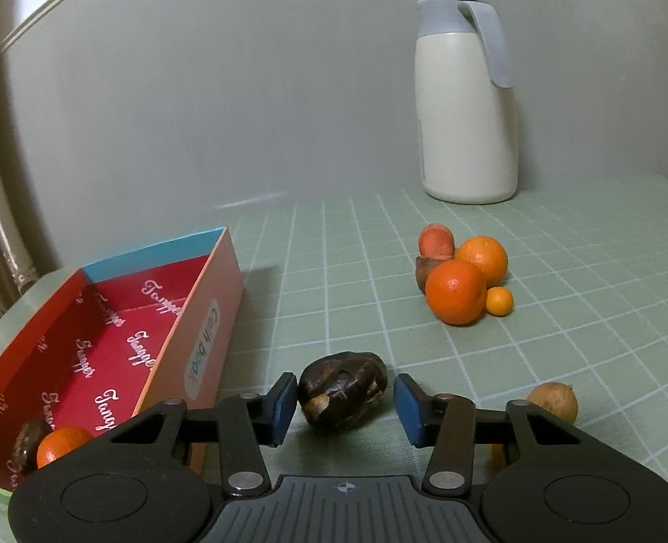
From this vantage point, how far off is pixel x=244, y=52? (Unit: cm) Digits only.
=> 41.1
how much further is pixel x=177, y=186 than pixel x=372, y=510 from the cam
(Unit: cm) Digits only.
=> 45.0
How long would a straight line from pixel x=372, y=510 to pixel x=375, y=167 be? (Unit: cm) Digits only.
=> 48.3
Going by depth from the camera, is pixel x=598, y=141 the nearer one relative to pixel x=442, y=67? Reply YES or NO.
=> NO.
